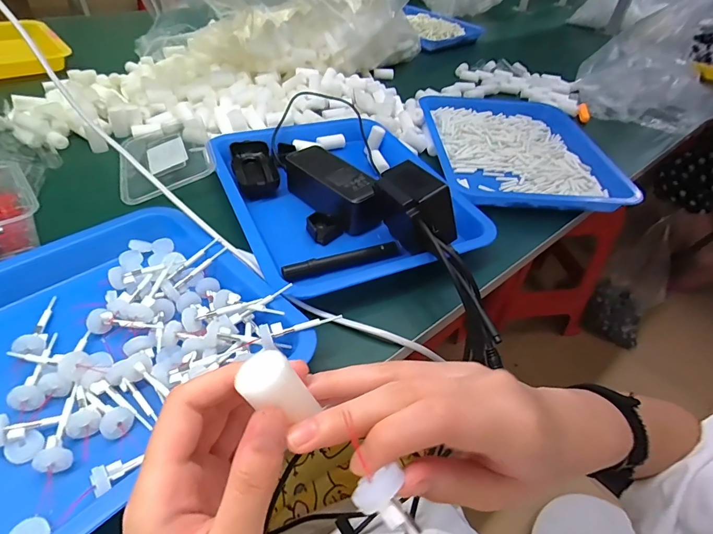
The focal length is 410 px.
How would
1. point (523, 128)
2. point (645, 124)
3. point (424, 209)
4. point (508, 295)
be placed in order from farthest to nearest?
point (508, 295) > point (645, 124) > point (523, 128) > point (424, 209)

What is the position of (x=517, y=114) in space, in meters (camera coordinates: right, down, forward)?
(0.294, -0.279, 0.747)

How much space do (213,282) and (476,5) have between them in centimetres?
145.4

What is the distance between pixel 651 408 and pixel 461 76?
0.798 meters

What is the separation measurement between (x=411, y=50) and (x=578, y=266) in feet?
3.176

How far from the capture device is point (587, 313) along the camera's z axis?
1444 millimetres

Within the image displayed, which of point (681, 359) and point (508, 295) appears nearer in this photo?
point (508, 295)

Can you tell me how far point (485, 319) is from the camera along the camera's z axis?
0.334 metres

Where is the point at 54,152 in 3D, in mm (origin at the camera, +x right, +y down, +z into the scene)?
(-400, -152, 540)

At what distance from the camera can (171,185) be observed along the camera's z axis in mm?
489

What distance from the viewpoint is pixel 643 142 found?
0.798 meters

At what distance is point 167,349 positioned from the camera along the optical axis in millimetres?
329

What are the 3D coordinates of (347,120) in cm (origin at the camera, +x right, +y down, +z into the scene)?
(-1.4, -22.7, 63.1)

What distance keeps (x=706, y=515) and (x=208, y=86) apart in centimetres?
77.8

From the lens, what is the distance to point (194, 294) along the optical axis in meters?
0.372

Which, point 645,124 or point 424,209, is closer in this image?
point 424,209

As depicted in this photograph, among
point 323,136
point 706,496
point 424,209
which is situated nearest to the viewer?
point 706,496

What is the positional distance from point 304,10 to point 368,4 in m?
0.125

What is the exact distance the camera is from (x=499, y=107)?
0.763 metres

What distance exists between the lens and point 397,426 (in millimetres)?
154

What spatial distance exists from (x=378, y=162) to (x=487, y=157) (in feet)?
0.583

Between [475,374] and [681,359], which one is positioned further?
[681,359]

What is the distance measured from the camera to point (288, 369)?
0.161 meters
